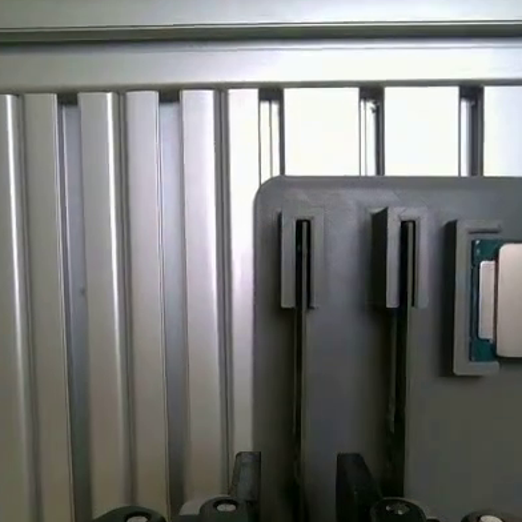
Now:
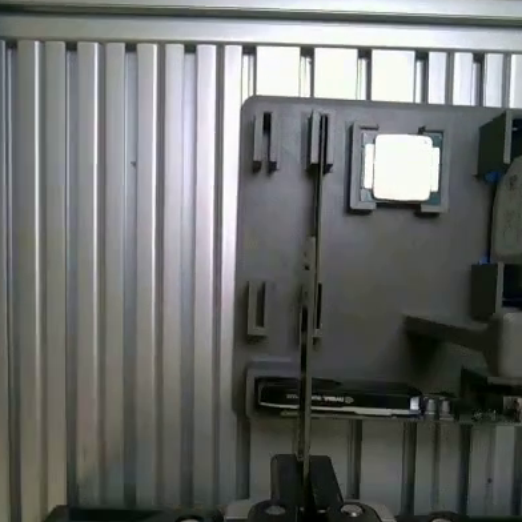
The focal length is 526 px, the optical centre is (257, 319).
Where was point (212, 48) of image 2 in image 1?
[207, 95]
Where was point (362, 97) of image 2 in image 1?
[468, 165]
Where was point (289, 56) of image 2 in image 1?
[340, 102]
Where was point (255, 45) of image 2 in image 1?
[280, 87]
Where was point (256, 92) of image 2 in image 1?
[284, 164]
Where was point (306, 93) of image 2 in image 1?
[370, 162]
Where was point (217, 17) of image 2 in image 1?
[215, 41]
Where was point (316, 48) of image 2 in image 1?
[387, 87]
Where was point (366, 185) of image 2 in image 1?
[483, 334]
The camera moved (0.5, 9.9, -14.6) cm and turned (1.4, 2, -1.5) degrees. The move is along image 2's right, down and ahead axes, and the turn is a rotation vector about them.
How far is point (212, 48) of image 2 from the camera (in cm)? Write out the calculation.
Match in image 1: (207, 95)
Lens distortion: small
With the camera's turn undone = (207, 95) rotated by (-1.4, -2, 1.5) degrees = (195, 108)
Shift in y = 108 - 48 = 60 px
Pixels from centre = 108 - 319 = -211 px
Depth = (focal length * move down - pixels from centre * move ahead) / shift = (526 * 9.9 - (-211) * (-14.6)) / 60 = (5207.4 - 3080.6) / 60 = 2126.8 / 60 = 35.4 cm
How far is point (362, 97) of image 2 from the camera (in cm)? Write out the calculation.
Match in image 1: (468, 165)
Lens distortion: small
With the camera's turn undone = (468, 165) rotated by (-1.4, -2, 1.5) degrees = (449, 186)
Shift in y = 186 - 97 = 89 px
Pixels from centre = 186 - 319 = -133 px
Depth = (focal length * move down - pixels from centre * move ahead) / shift = (526 * 9.9 - (-133) * (-14.6)) / 89 = (5207.4 - 1941.8) / 89 = 3265.6 / 89 = 36.7 cm
